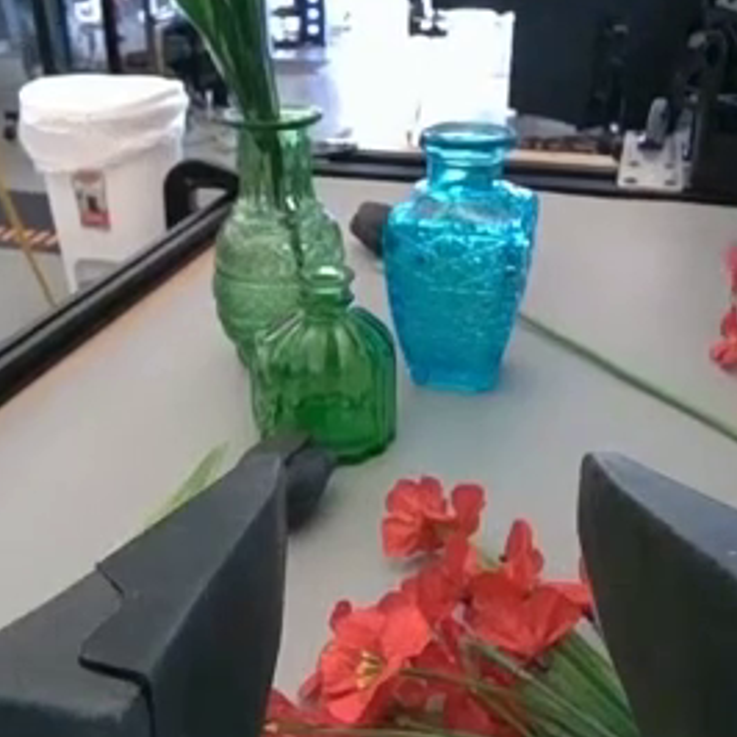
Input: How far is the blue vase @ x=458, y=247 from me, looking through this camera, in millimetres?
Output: 421 millimetres
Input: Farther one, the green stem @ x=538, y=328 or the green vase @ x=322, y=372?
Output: the green stem
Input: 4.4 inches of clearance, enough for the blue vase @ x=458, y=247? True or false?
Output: true
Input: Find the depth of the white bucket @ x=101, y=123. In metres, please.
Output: 2.058 metres
